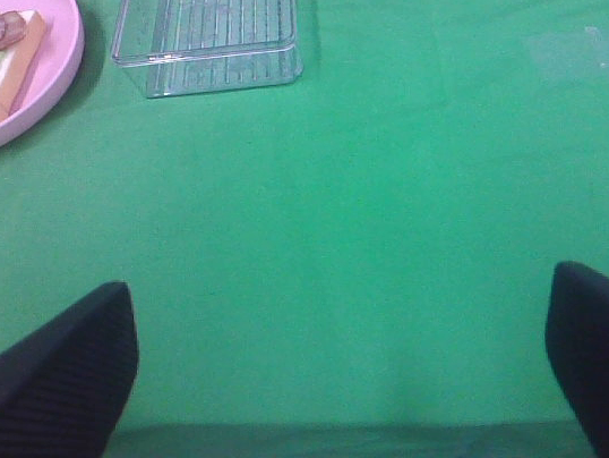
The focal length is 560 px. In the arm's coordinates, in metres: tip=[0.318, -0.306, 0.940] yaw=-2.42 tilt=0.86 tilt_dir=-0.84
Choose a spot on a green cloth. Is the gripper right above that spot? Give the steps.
Green cloth: at (336, 243)
Spot straight below the gripper: (325, 409)
Error right in the picture ≈ 0.007 m
Error up in the picture ≈ 0.098 m
Picture right, in the arm's axes = (cos(yaw), sin(yaw)) = (cos(-2.42), sin(-2.42)) = (-0.751, -0.661)
Picture up, in the arm's axes = (-sin(yaw), cos(yaw)) = (0.661, -0.751)
Move = error right × picture right + error up × picture up = 0.007 × (-0.751, -0.661) + 0.098 × (0.661, -0.751) = (0.060, -0.078) m
Goal = tip + move = (0.318, -0.306) + (0.060, -0.078) = (0.378, -0.384) m
Length of the move = √(0.060² + (-0.078)²) = 0.098 m
Lined up (within 0.02 m)? 0.098 ≥ 0.02, so no
